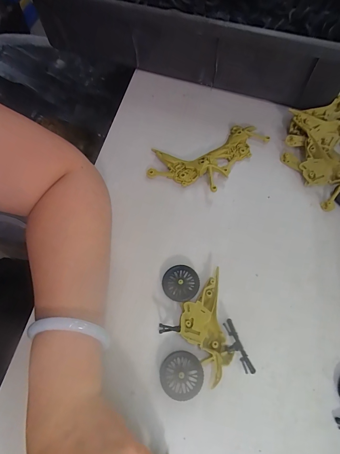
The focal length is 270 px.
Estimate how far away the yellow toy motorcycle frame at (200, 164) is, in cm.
35.6
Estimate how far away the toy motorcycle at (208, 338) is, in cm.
26.1
